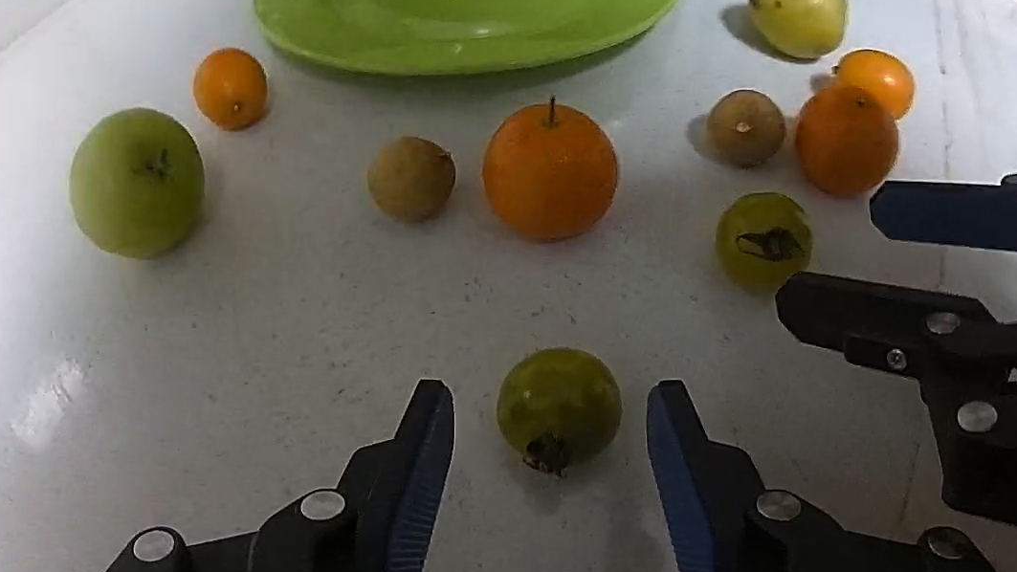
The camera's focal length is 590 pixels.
<question>In a swap of the green apple and the small olive-green fruit at <558, 408>, is the green apple's trip across the image toward the right or left?</question>
<answer>Right</answer>
<question>Treating the picture as a map oriented with north at the top, which is further south: the small olive-green fruit at <558, 408> or the green apple?</question>
<answer>The small olive-green fruit</answer>
<question>Is the green apple neither right of the centre nor in the exact middle of the photo?</question>
<answer>Yes</answer>
<question>For a narrow frame that holds only half the photo, right or left, which half should go in so the yellow pear-like fruit at <799, 7> is excluded?</question>
<answer>Left</answer>
<question>If the two objects were slid sideways until they lined up along the camera's line of sight, which would block the other from view, the green apple or the yellow pear-like fruit at <799, 7>?</question>
<answer>The green apple</answer>
<question>If a laser pointer's dot moved from the small olive-green fruit at <558, 408> to the yellow pear-like fruit at <799, 7> on a screen displaying this picture, would it travel left or right?</question>
<answer>Right</answer>
